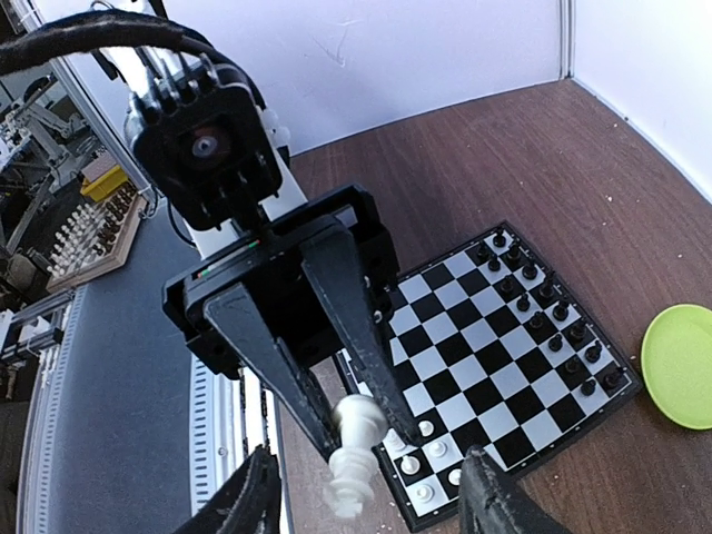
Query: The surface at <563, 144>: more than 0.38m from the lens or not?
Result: Yep
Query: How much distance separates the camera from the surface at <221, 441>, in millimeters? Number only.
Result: 408
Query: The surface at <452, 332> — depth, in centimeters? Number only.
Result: 40.9
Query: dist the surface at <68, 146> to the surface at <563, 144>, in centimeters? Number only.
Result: 145.6
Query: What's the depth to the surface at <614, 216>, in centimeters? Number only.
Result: 45.5
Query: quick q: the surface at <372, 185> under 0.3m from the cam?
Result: Nope
